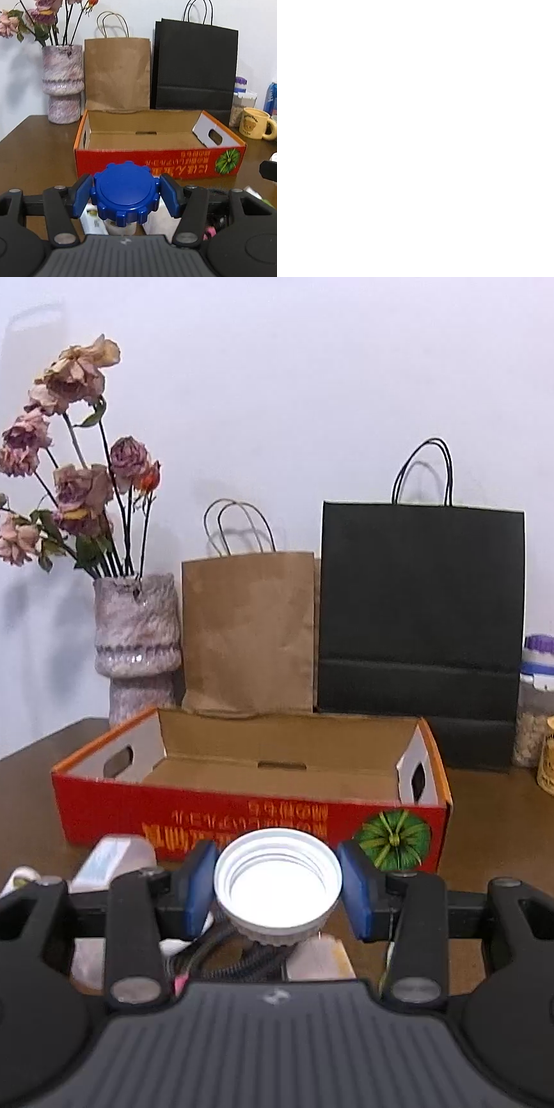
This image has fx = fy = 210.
pixel column 71, row 87 distance from viewpoint ... 57cm
measured depth of the red cardboard box at pixel column 156, row 163 ... 36cm
farther from camera (the brown paper bag at pixel column 117, row 74 vs the blue ridged jar lid at pixel column 125, row 192) ... the brown paper bag
est. distance the blue ridged jar lid at pixel column 125, row 192 to the black paper bag at pixel column 194, row 65 ... 53cm
